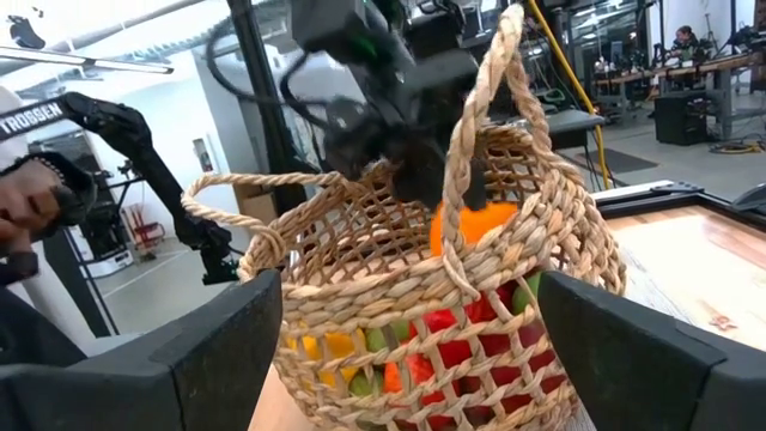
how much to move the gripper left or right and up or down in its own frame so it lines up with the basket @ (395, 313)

left 0.3 centimetres / down 5.6 centimetres

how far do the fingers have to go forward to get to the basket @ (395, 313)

6.7 centimetres

